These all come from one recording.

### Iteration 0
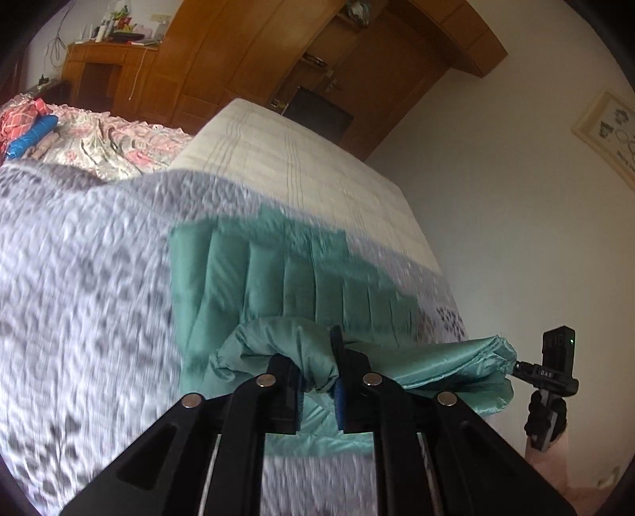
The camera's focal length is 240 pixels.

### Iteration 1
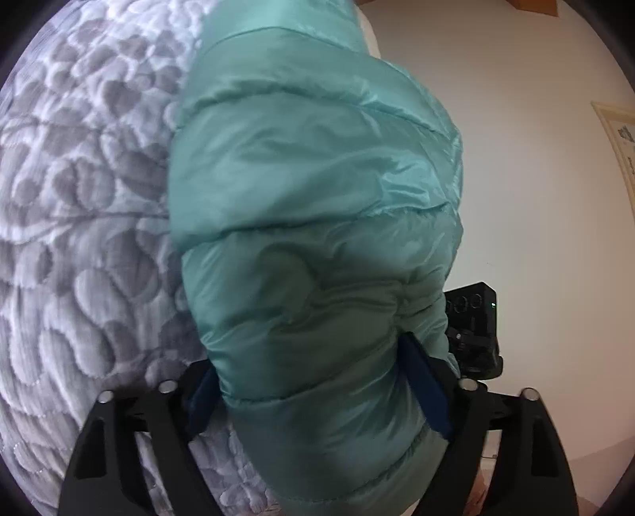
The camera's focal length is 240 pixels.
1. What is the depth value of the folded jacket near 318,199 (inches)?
The z-distance from the camera to the folded jacket near 318,199 is 3.4 in.
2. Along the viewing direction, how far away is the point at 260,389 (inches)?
From the viewpoint of this photo, the point at 260,389 is 3.3 in away.
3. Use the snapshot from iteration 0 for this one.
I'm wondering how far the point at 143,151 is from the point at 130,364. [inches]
In the real scene, the point at 130,364 and the point at 143,151 are separated by 40.2 in, point to point.
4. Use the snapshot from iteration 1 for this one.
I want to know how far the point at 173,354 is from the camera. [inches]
From the look of it, the point at 173,354 is 4.4 in from the camera.
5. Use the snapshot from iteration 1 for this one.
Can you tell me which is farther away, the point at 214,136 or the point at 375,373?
Of the point at 214,136 and the point at 375,373, the one with the larger depth is the point at 375,373.
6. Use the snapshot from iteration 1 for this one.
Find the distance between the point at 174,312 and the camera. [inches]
The camera's distance to the point at 174,312 comes out to 4.5 in.
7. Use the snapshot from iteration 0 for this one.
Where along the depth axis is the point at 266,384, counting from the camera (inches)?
The point at 266,384 is at a depth of 2.9 in.
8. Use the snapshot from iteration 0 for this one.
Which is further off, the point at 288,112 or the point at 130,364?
From the camera's viewpoint, the farther of the point at 288,112 and the point at 130,364 is the point at 288,112.
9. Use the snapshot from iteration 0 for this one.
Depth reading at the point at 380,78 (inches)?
From the look of it, the point at 380,78 is 70.5 in from the camera.
